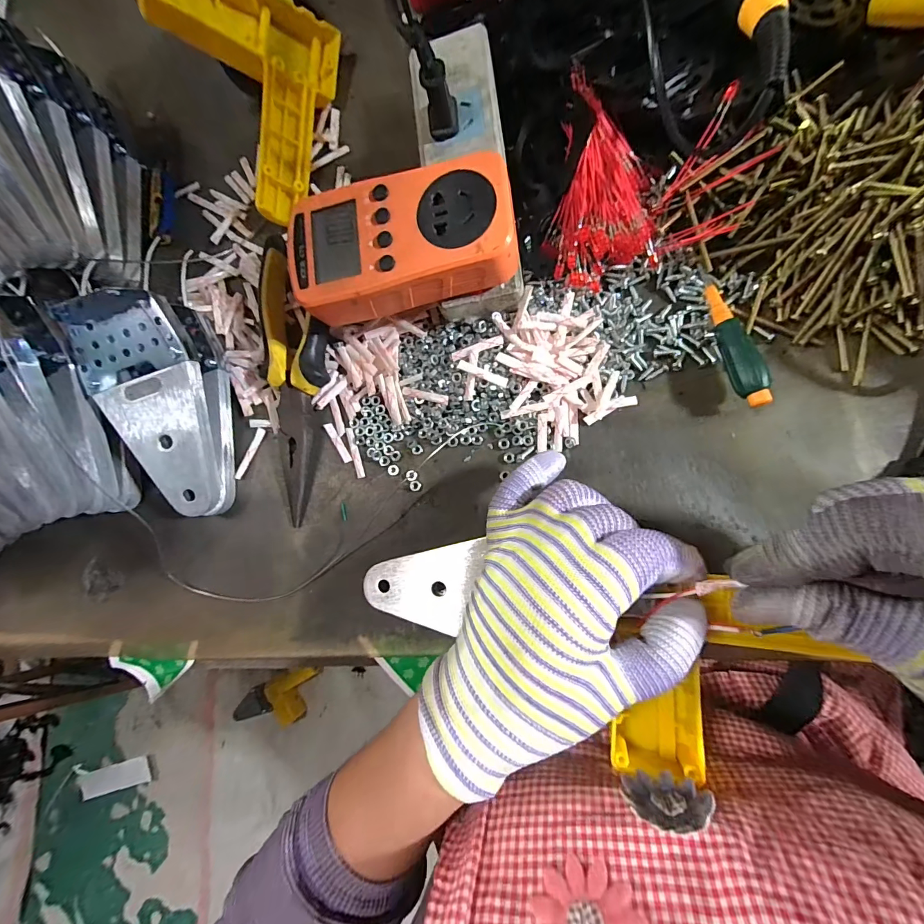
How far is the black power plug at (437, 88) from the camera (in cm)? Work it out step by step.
Edges: (416, 20), (443, 141)
Physical span parallel to the image plane ≈ 7.0 cm
Span in the image = √((443 - 416)² + (141 - 20)²) = 124 px
Focal length ≈ 400 px
Depth = focal length × physical span / span in the image = 400 × 7.0 / 124 = 22.6 cm
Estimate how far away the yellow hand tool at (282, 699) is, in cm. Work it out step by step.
Edges: (234, 719), (320, 669)
Physical span parallel to the image plane ≈ 26.2 cm
Span in the image = √((320 - 234)² + (719 - 669)²) = 99 px
Depth = focal length × physical span / span in the image = 400 × 26.2 / 99 = 105.9 cm
